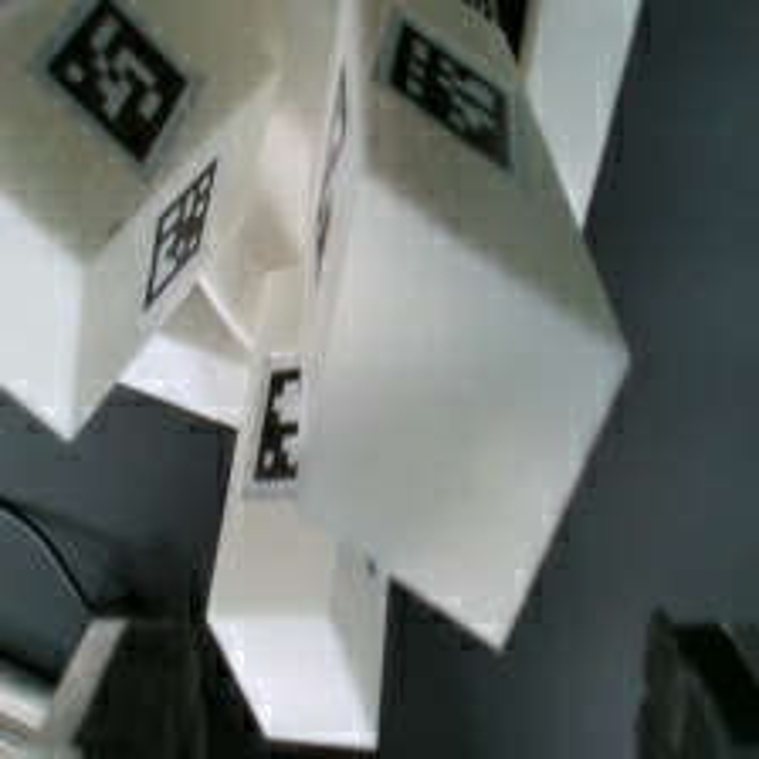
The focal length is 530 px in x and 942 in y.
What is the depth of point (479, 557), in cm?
8.0
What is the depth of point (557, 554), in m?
0.24
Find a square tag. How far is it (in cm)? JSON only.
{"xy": [113, 72], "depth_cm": 11.3}
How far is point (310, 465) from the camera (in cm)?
7.9
